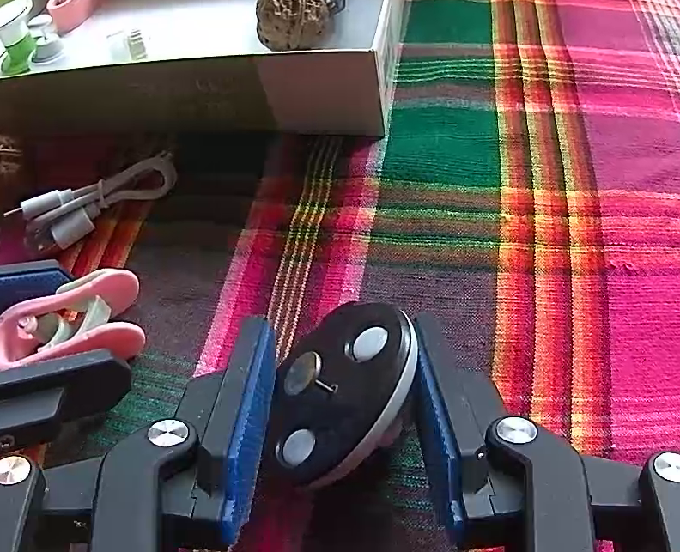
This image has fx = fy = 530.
<question>Tell me how far into the scene the spot at (33, 83) sits, measured from the camera. I need it in millimetres.</question>
<answer>Estimated at 171 mm.</answer>
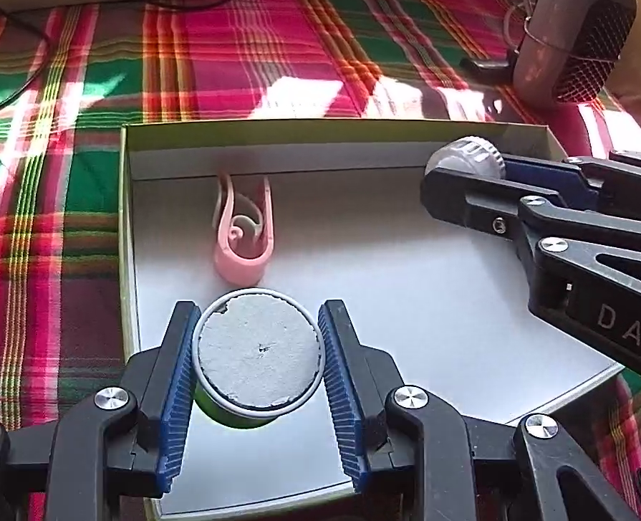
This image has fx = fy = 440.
<question>Tell me how far into the scene the round green tin located at (258, 363) sits, measured from the camera. I need it in millimetres.</question>
<answer>Estimated at 106 mm.</answer>
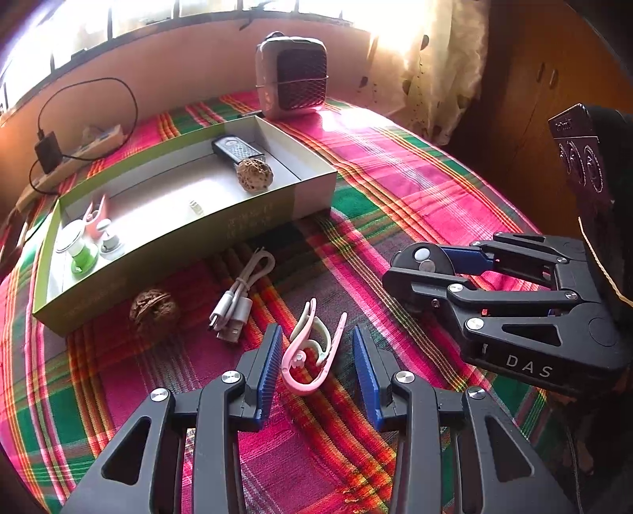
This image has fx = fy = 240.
<question>Tell me how far into the scene the green open box located at (253, 222) sits, measured from the camera. I need it in millimetres.</question>
<answer>Estimated at 153 mm.</answer>
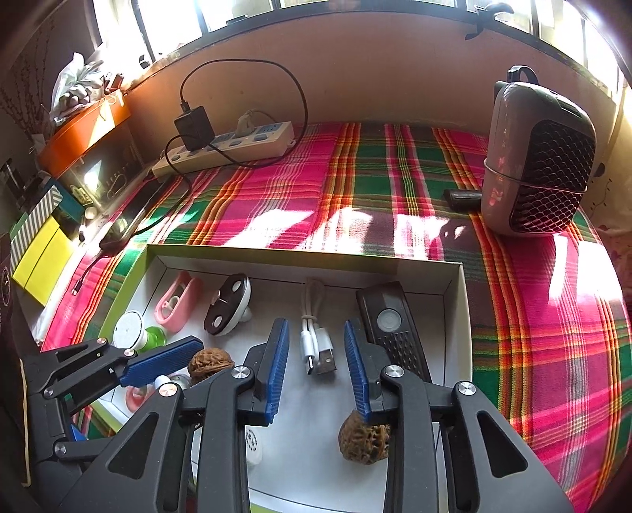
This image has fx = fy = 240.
<question>Tell me how far into the scene the spot at (274, 279) sits, measured from the camera. I need it in millimetres.</question>
<answer>Estimated at 172 mm.</answer>
